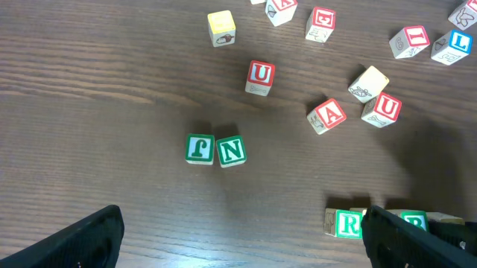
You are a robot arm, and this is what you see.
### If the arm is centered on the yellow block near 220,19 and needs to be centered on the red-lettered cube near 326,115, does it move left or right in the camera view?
right

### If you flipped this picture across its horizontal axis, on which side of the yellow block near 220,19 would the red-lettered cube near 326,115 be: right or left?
right

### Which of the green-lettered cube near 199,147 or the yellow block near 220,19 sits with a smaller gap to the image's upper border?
the yellow block

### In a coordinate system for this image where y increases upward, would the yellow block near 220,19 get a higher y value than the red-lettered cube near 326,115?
yes

